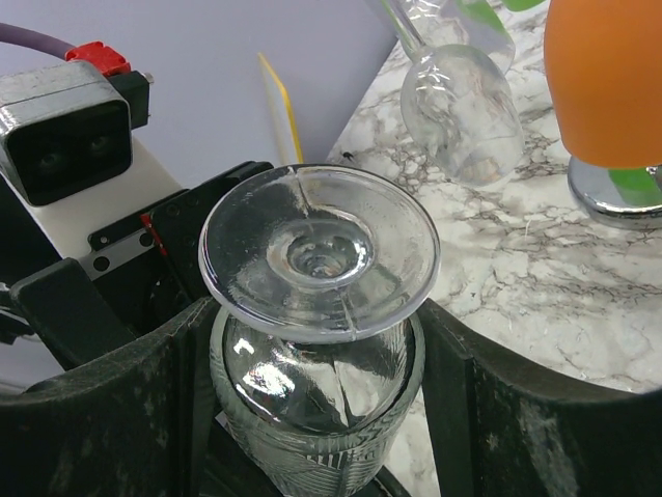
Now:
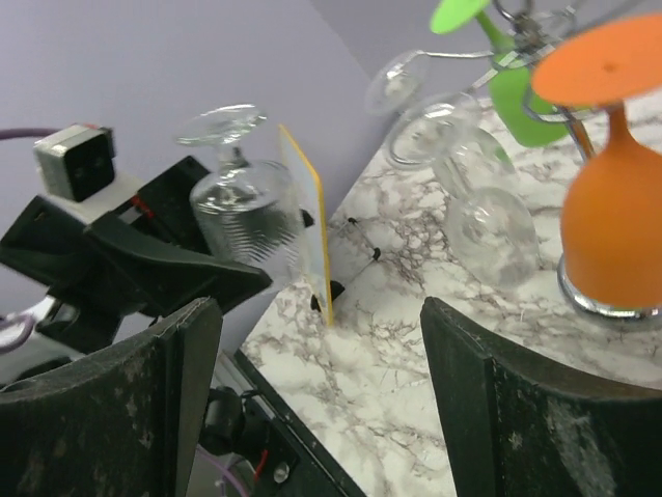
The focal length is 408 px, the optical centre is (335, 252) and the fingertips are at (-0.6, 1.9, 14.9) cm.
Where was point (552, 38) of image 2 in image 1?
out of view
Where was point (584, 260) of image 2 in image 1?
[571, 107]
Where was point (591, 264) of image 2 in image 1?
[579, 105]
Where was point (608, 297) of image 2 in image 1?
[608, 160]
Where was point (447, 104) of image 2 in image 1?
out of view
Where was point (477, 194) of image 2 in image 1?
[434, 50]
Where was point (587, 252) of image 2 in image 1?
[573, 91]
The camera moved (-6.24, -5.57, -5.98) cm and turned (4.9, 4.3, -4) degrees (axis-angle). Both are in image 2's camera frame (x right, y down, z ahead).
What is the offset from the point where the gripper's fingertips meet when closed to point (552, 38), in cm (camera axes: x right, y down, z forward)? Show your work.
Match in image 1: out of view, so can't triangulate
Depth ≈ 26.8 cm
Right of the camera ≈ 14.5 cm
Down from the camera ≈ -14.2 cm
From the fingertips = (right, down, depth) - fingertips = (14.5, -14.2, 26.8) - (-0.6, 1.9, 14.9) = (15.1, -16.1, 11.9) cm
Between the fingers? no
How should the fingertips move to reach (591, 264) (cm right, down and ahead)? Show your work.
Match in image 1: (579, 105)
Lens distortion: small
Corrected for the turn = (579, 105) rotated by (-4.9, -4.3, 4) degrees = (542, 163)
Disparity in y = 163 - 264 = -101 px
Pixels from centre = 163 - 252 = -89 px
Depth = (focal length × move down - pixels from centre × move ahead) / disparity = (408 × (-5.57) - (-89) × (-5.98)) / (-101) = (-2272.56 - 532.22) / (-101) = -2804.78 / (-101) = 27.8 cm
Right of the camera ≈ 17.8 cm
Down from the camera ≈ 0.8 cm
From the fingertips = (right, down, depth) - fingertips = (17.8, 0.8, 27.8) - (-0.6, 1.9, 14.9) = (18.4, -1.1, 12.9) cm
Between the fingers? no
